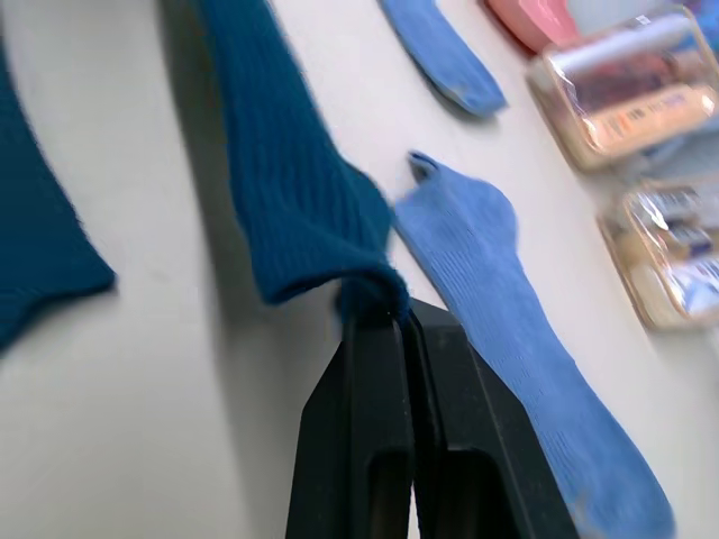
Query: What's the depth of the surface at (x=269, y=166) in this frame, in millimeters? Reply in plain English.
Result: The distance from the camera to the surface at (x=269, y=166) is 129 millimeters.
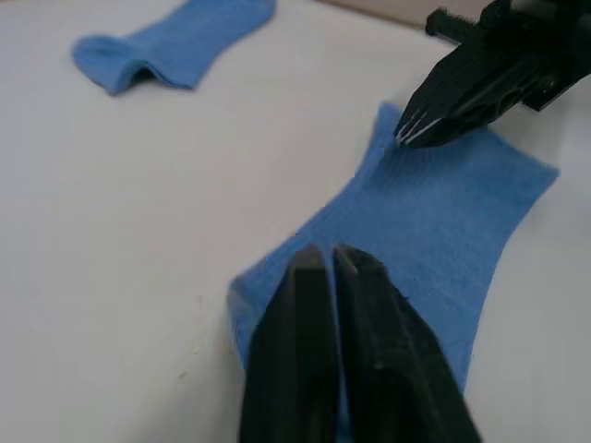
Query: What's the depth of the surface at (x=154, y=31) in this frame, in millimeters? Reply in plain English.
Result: The distance from the camera to the surface at (x=154, y=31) is 272 millimeters.
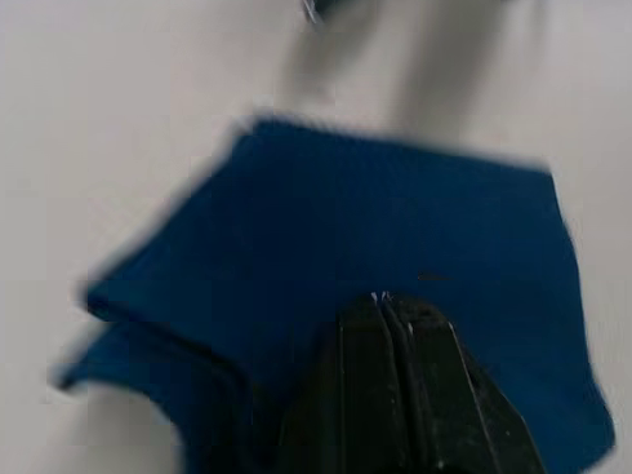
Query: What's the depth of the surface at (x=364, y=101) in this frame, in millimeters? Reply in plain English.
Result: The distance from the camera to the surface at (x=364, y=101) is 166 millimeters.
